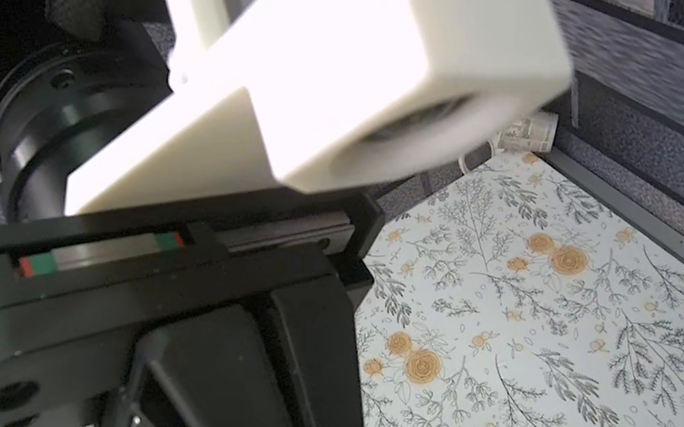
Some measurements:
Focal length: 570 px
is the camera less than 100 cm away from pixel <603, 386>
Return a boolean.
true
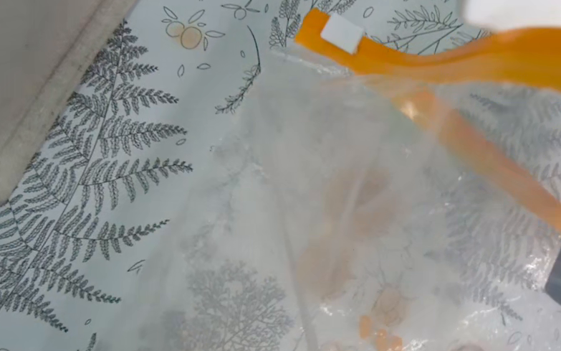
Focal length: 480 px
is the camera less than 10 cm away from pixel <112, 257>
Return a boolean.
false
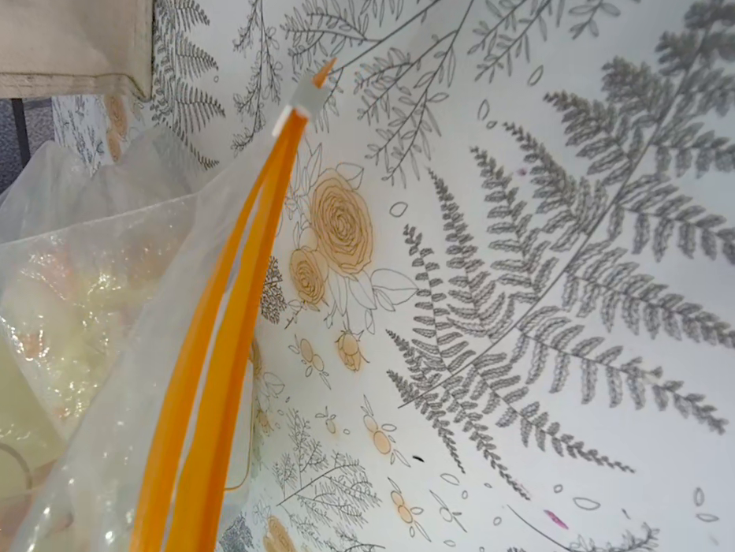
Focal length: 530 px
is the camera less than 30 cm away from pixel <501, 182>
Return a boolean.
true
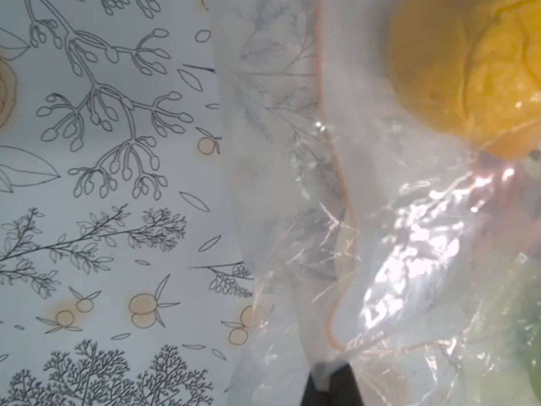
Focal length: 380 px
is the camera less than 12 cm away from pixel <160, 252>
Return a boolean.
false
